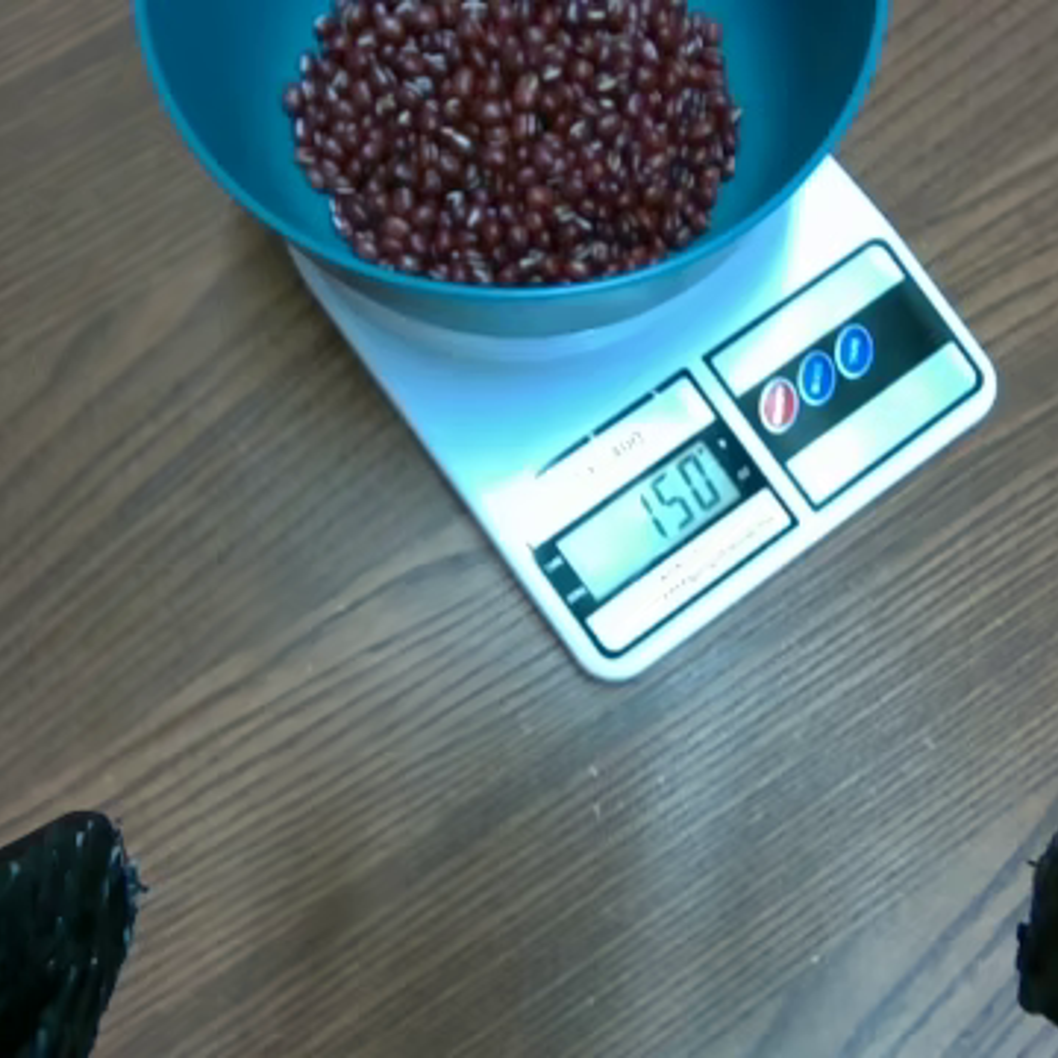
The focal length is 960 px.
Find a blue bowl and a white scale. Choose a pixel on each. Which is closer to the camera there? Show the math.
Blue bowl: pixel (224, 45), depth ≈ 23.4 cm
White scale: pixel (662, 445), depth ≈ 27.3 cm
Compare the depths: 23.4 < 27.3
Closer to the camera: blue bowl
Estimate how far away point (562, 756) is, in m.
0.274
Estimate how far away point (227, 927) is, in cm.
26.2
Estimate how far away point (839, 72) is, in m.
0.220
